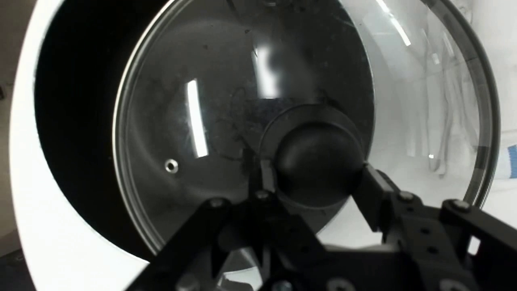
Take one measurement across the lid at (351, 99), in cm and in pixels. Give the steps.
Real size ≈ 25.1 cm
Endpoints: (113, 133), (493, 79)
Apparent size = √((493 − 113)² + (133 − 79)²) = 384 px
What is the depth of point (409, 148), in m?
0.334
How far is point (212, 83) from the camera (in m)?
0.221
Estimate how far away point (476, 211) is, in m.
0.116
